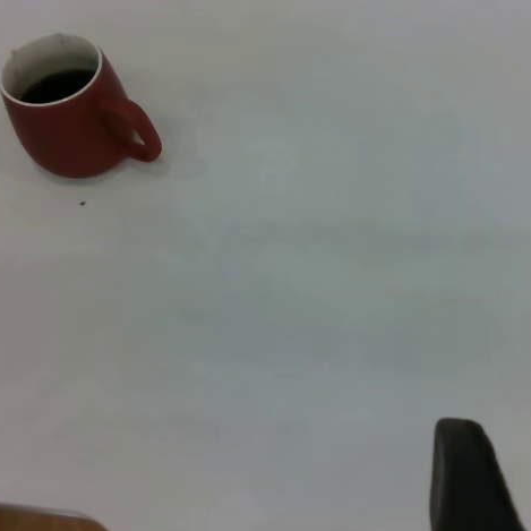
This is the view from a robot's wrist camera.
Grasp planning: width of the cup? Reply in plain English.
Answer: Maybe 3.2 inches.
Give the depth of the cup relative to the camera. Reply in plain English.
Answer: 18.6 inches or so.
